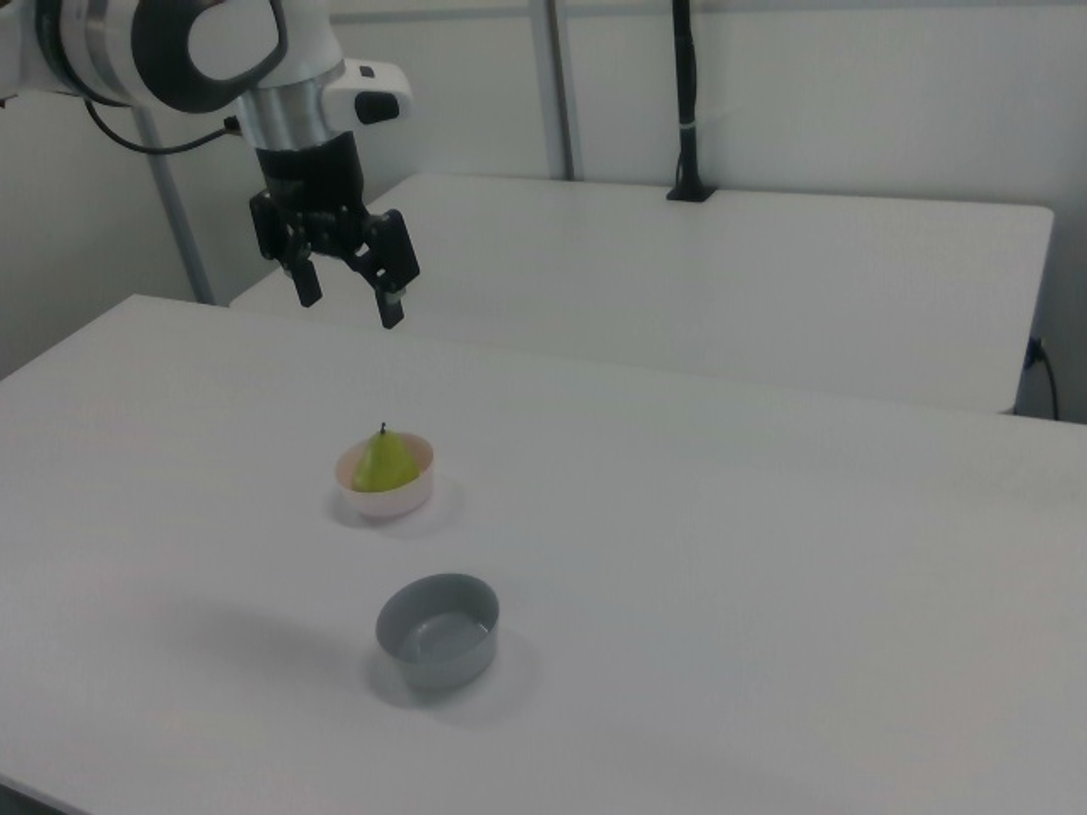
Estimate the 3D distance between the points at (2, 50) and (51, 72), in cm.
3.3
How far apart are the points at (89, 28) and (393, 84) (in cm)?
21.1
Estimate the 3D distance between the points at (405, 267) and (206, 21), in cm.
25.3
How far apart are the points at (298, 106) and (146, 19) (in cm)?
13.4
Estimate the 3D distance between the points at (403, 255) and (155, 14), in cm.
26.6
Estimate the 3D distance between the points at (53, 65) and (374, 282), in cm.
27.4
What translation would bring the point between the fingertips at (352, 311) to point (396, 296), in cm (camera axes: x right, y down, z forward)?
4.4, -0.9, -4.1
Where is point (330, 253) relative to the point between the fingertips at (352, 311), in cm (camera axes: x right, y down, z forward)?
-0.9, -4.3, -4.9
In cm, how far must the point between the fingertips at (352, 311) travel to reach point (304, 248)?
6.7
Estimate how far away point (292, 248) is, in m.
0.860
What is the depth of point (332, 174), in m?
0.786
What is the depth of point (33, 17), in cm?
67.1
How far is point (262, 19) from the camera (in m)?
0.671
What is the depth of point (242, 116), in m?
0.756
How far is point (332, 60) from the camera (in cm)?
74.7
